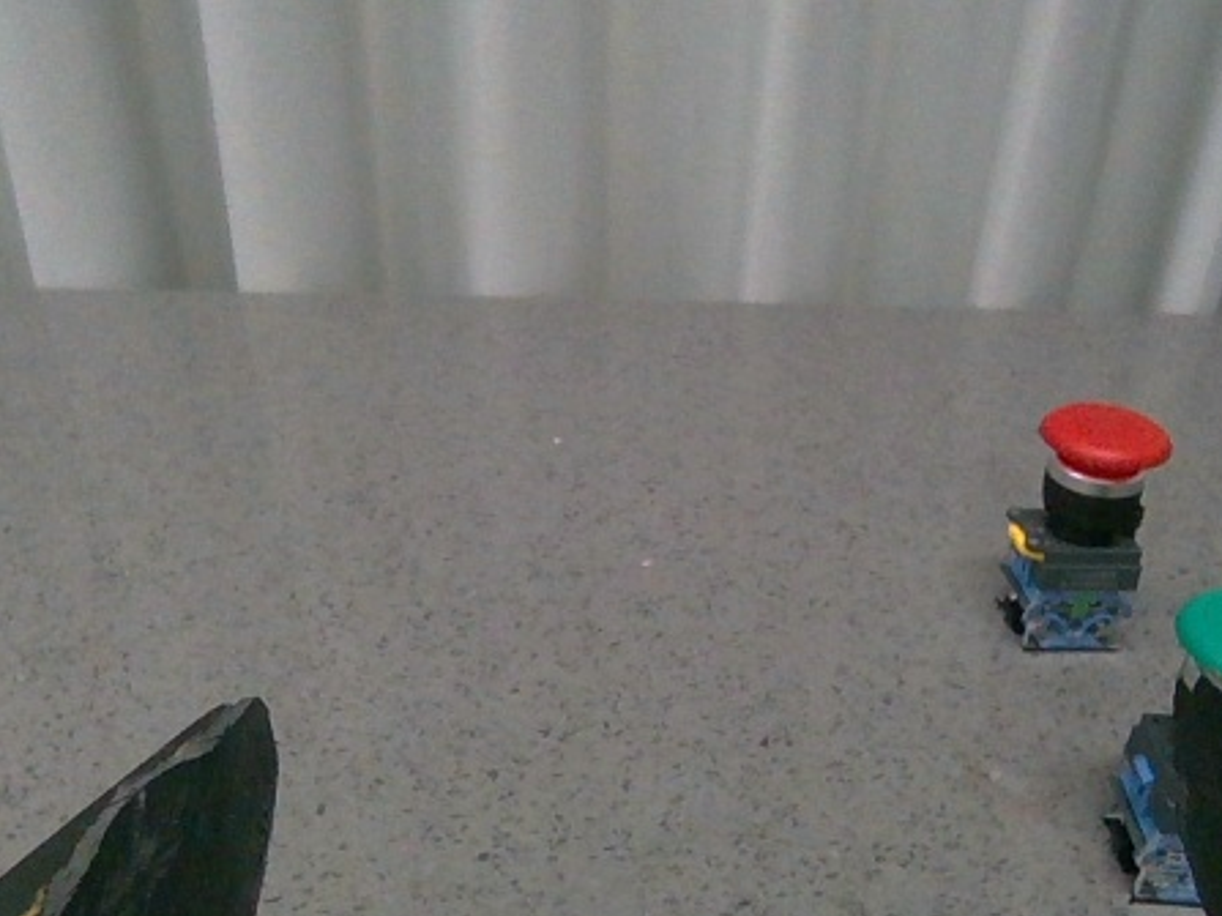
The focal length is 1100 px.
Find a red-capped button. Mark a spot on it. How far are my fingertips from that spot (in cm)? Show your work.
Where the fingertips would meet: at (716, 692), depth ≈ 10.2 cm
Red-capped button: at (1103, 438), depth ≈ 33.0 cm
Forward = object depth − fingertip depth = 33.0 − 10.2 = 22.8 cm
Right of the fingertips ≈ 14.1 cm
Down from the fingertips ≈ -3.5 cm
Total distance = √(forward² + right² + down²) = √(22.8² + 14.1² + (-3.5)²) = 27.0 cm
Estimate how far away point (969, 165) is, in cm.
62.5
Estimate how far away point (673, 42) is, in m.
0.609
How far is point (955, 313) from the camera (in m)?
0.651
